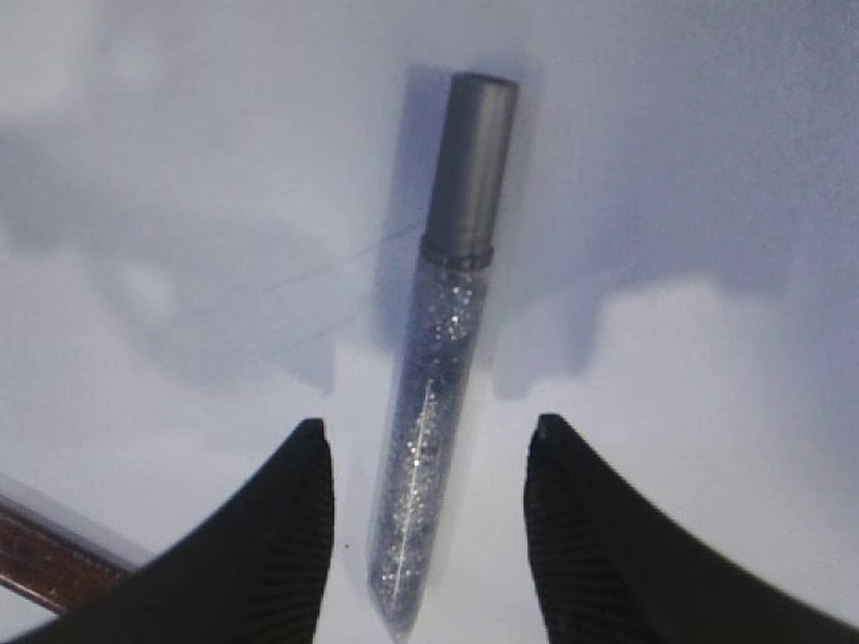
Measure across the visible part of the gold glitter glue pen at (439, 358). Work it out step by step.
Actual size ~ 1.4 cm
Opposite edges: (403, 351), (469, 364)
Size in pixels = sqrt((469 - 403)**2 + (364 - 351)**2) = 67 px
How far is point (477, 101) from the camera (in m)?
0.111
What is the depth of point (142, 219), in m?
0.136
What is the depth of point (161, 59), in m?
0.123
